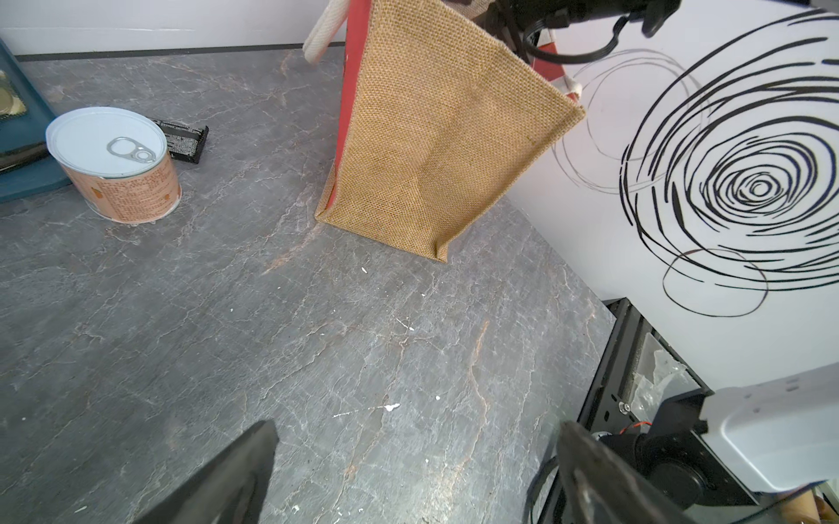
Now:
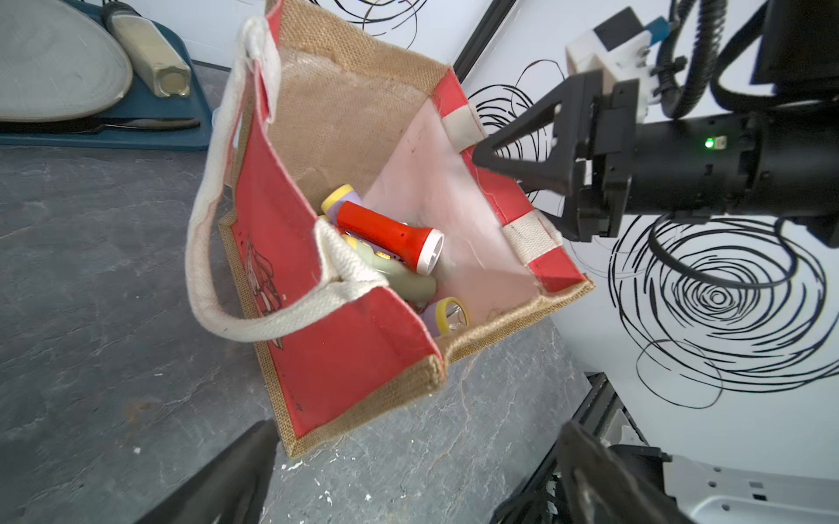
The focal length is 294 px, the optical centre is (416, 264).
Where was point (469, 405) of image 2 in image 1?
[485, 392]
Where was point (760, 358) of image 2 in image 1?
[815, 249]
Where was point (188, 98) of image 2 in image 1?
[27, 114]
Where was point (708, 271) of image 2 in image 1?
[747, 159]
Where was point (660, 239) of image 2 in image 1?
[681, 131]
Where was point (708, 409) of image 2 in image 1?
[751, 315]
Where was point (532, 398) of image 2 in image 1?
[554, 356]
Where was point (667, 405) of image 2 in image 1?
[702, 319]
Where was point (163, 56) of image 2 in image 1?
out of view
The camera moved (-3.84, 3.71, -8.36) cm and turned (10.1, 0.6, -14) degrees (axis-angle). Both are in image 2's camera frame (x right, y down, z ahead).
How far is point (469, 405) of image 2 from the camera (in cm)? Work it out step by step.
Same point in image 1: (485, 392)
Lens distortion: small, but non-square pixels can throw off triangulation
Estimated depth ~ 40.7 cm
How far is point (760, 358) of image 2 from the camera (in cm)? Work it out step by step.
Same point in image 1: (815, 249)
Lens distortion: small
Corrected for the turn = (815, 249) rotated by (-10.1, -0.6, 14) degrees = (806, 400)
Parallax in x = 806 - 760 = 46 px
Pixels from centre = 806 - 416 = 390 px
Depth = (focal length * move right - pixels from centre * move ahead) / parallax = (294 * (-3.84) - 390 * (-8.36)) / 46 = (-1128.96 - (-3260.4)) / 46 = 2131.44 / 46 = 46.3 cm
